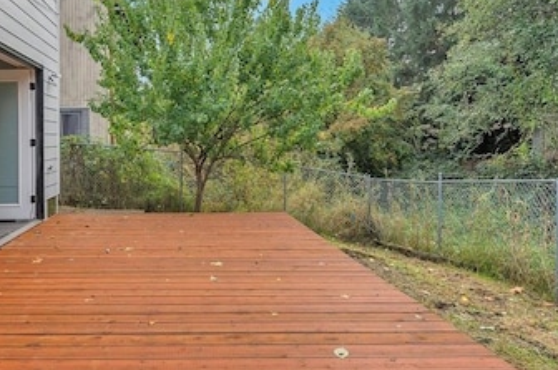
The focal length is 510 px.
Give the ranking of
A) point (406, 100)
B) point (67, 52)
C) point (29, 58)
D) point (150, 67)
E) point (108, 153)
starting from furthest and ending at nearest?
point (406, 100) > point (67, 52) > point (108, 153) > point (150, 67) > point (29, 58)

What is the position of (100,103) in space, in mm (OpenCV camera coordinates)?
(-2550, -1164, 6864)

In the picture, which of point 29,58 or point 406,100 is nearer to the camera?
point 29,58

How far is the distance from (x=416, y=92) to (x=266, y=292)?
566 inches

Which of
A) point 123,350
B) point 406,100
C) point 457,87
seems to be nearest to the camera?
point 123,350

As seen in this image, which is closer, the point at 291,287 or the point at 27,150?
the point at 291,287

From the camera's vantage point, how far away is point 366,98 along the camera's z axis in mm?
8013

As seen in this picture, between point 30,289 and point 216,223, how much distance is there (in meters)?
3.05

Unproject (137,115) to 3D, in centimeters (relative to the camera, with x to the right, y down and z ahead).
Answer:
(-187, -92, 639)

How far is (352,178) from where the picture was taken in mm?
8231

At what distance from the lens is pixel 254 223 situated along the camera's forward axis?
6.07 m

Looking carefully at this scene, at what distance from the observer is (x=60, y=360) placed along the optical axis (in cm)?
213

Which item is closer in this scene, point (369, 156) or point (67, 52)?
point (67, 52)

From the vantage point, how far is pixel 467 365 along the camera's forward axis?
2447 mm

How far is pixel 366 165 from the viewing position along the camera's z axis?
53.8ft

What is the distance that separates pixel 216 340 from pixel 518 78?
11770mm

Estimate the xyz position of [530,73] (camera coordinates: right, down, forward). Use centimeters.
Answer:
(529, -245, 1214)

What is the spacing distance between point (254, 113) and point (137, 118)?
1.60 metres

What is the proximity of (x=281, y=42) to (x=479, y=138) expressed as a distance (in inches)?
405

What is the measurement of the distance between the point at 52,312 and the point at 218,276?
4.22 feet

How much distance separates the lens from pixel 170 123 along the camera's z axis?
6.40 meters

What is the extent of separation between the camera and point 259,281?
3627 millimetres

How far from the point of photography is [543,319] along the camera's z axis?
181 inches
